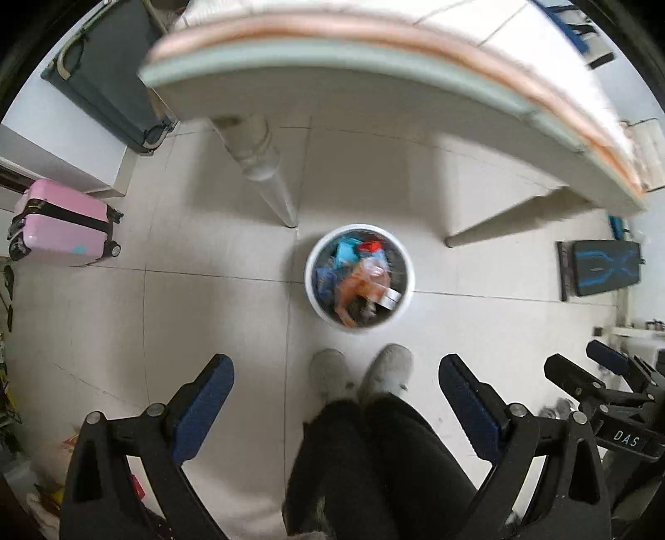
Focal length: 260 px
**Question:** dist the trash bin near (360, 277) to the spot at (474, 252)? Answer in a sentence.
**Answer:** In the real scene, the trash bin near (360, 277) and the spot at (474, 252) are separated by 22.8 inches, point to point.

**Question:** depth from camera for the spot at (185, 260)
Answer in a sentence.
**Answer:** Along the camera's viewing axis, the spot at (185, 260) is 30.7 inches out.

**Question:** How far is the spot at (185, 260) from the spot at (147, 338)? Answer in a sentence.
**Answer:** The direct distance between the spot at (185, 260) and the spot at (147, 338) works out to 13.5 inches.

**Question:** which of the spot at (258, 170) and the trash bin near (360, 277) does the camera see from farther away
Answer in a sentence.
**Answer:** Given the spot at (258, 170) and the trash bin near (360, 277), the farther one from the lens is the trash bin near (360, 277).

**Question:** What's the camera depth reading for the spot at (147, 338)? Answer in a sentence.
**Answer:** The estimated depth of the spot at (147, 338) from the camera is 29.8 inches.

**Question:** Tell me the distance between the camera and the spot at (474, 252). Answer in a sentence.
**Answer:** Measured from the camera, the spot at (474, 252) is 33.7 inches away.

